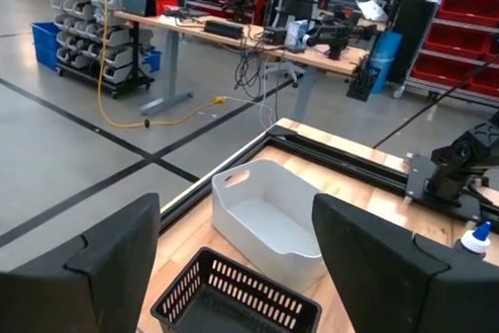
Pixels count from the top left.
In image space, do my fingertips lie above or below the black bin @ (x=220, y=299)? above
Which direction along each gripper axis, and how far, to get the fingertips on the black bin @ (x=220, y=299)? right 4 mm; down 256 mm; forward 227 mm
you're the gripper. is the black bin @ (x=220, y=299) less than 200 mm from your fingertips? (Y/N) N
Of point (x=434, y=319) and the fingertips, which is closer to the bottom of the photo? point (x=434, y=319)
